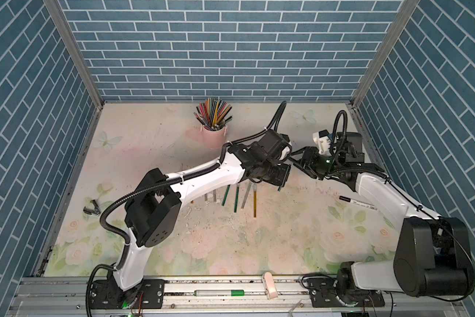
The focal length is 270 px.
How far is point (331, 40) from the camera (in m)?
1.029
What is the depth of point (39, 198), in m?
0.852
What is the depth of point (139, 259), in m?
0.577
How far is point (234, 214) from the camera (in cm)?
90.4
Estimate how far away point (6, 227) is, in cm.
71.6
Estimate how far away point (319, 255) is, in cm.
82.7
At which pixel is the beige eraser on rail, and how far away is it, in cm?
(273, 292), 73.7 cm
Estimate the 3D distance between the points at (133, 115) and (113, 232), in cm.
75.0
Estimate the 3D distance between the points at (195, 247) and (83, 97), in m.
0.769
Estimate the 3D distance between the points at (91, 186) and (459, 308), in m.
1.177
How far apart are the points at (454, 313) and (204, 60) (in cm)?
110.4
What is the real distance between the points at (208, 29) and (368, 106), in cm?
77.8
